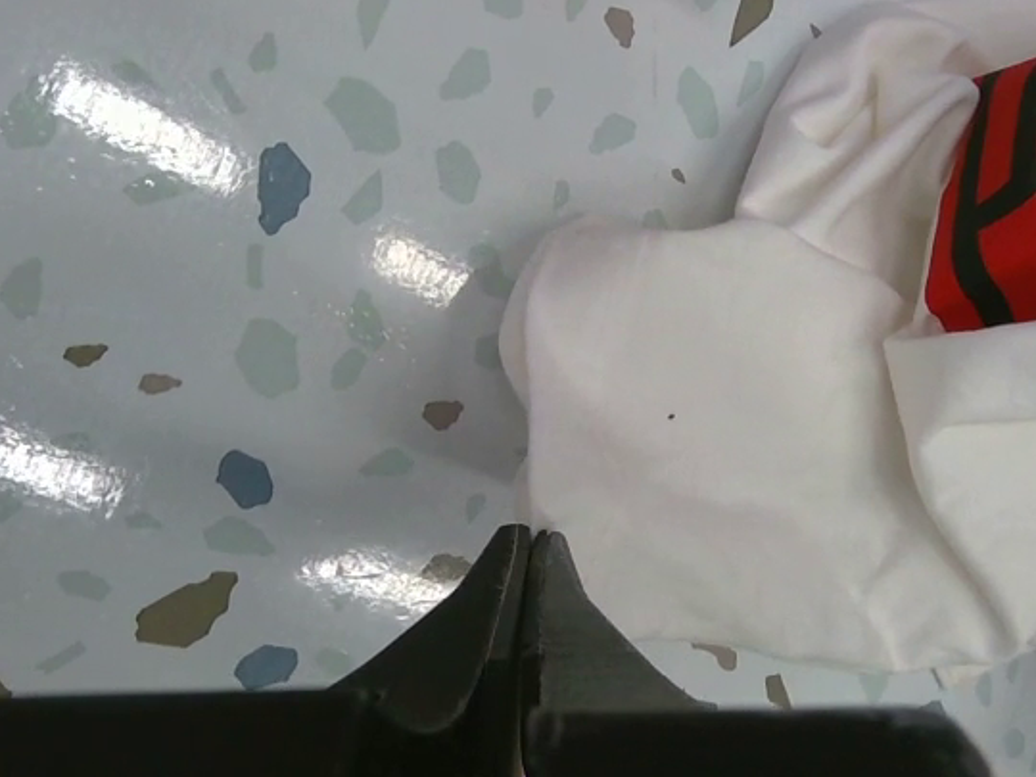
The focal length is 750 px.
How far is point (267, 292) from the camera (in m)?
0.185
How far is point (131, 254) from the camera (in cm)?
17.3
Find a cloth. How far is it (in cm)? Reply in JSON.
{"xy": [787, 467], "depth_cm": 21.0}
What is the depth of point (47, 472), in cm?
17.3
